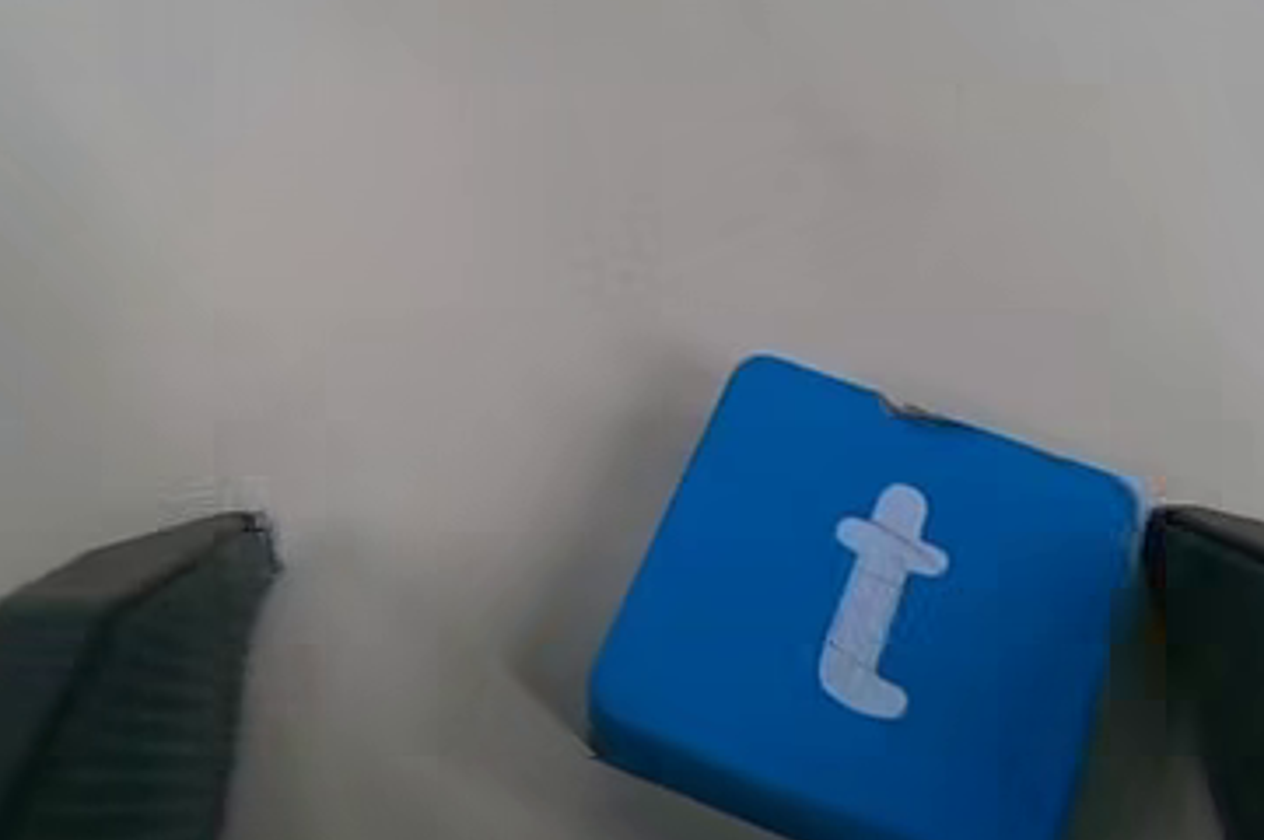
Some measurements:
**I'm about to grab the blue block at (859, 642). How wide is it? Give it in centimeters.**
3.1

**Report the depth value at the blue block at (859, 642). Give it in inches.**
3.6

